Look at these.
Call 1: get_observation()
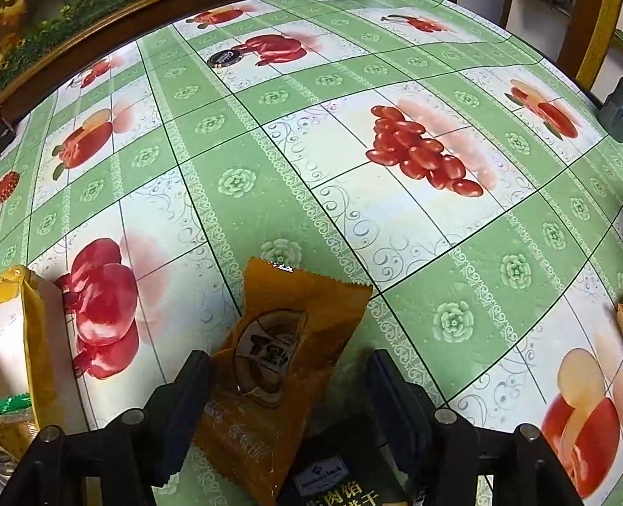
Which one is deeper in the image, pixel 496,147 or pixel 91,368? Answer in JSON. {"value": "pixel 496,147"}
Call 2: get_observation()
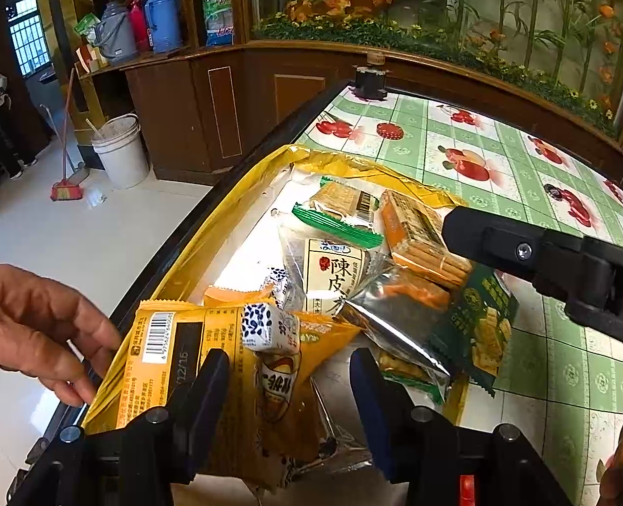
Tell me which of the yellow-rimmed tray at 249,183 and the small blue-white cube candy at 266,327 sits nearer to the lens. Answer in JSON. {"value": "small blue-white cube candy"}
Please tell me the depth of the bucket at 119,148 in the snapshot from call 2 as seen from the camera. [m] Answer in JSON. {"value_m": 1.407}
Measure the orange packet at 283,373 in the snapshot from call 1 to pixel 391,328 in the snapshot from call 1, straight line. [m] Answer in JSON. {"value_m": 0.051}
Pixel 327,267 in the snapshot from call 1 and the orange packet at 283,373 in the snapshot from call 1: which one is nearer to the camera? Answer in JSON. {"value": "orange packet at 283,373 in the snapshot from call 1"}
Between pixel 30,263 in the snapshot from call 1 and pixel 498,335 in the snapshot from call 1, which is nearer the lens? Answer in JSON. {"value": "pixel 498,335 in the snapshot from call 1"}
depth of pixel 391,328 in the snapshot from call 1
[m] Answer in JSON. {"value_m": 0.129}
